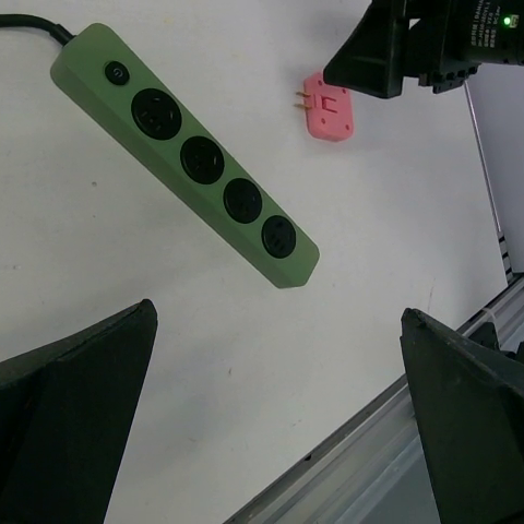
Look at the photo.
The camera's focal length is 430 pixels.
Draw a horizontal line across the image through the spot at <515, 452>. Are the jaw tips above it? yes
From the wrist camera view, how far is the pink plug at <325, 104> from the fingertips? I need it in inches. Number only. 13.5
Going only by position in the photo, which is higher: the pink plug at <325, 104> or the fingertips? the pink plug at <325, 104>
